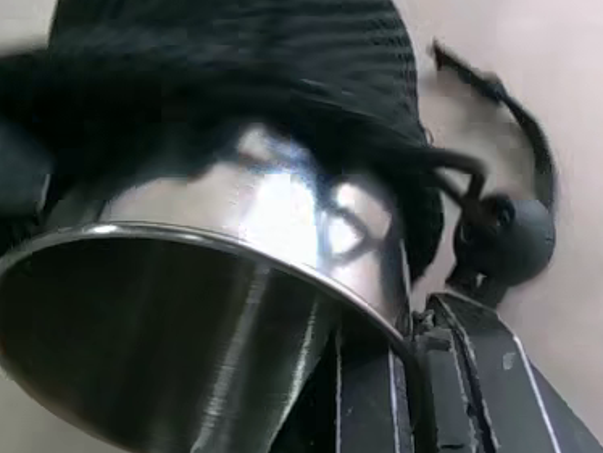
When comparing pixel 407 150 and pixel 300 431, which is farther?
pixel 407 150

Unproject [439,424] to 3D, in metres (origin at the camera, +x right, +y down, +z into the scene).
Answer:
(0.014, 0.021, 0.065)

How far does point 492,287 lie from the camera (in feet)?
0.399

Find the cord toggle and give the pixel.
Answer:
(513, 228)

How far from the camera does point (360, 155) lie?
8.8 centimetres

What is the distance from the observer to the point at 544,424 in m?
0.062

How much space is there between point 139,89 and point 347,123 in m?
0.027

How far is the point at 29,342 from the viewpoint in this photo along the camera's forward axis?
0.090 metres

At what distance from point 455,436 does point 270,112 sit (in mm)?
46

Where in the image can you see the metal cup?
(205, 310)

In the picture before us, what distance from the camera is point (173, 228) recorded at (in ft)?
0.234

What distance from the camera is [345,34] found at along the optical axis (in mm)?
103

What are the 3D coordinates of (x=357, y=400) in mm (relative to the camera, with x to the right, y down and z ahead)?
(6, 18, 66)

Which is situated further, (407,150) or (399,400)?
(407,150)

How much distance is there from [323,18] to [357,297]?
5.2 cm

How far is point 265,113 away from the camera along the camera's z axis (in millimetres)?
84

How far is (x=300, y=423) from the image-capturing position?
0.067 m
